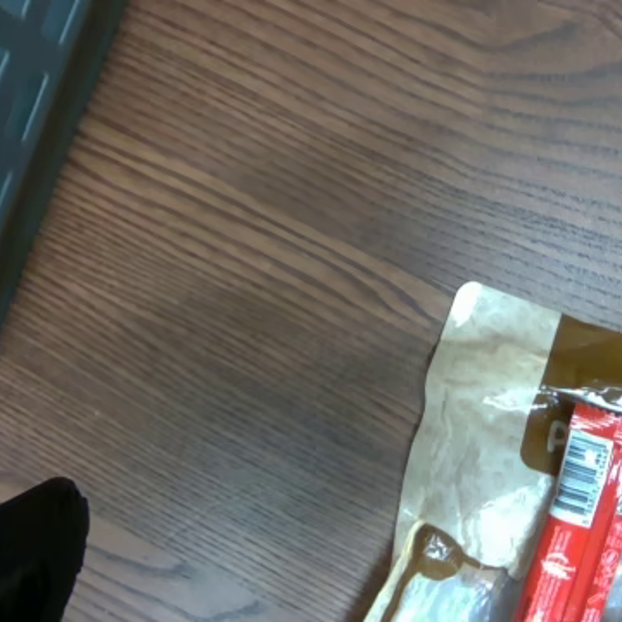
Query: my fingertips and the packet at (527,361): how far apart, in cm? Digits only.
Result: 15.3
